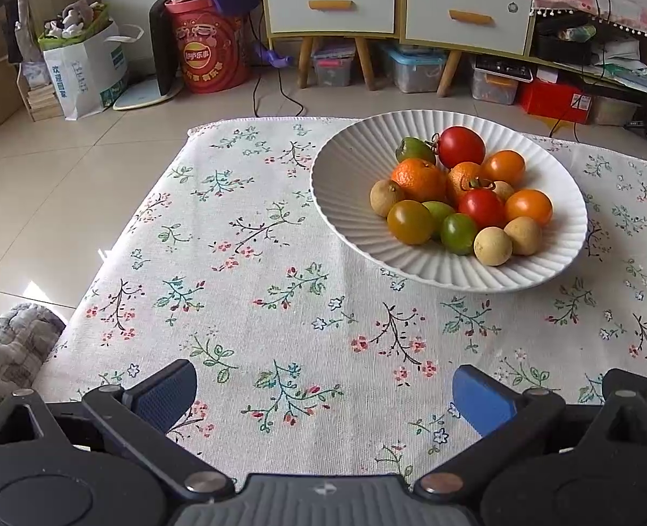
Which of these two is further from the camera: the red bucket, the point at 102,413? Answer: The red bucket.
Find a floral tablecloth and give the pixel. Answer: 239,293
Looking at this photo, what's the depth of the point at 256,465 (cm)? Answer: 19.1cm.
Depth-wise, which is further back, the point at 245,395 or the point at 513,152? Answer: The point at 513,152.
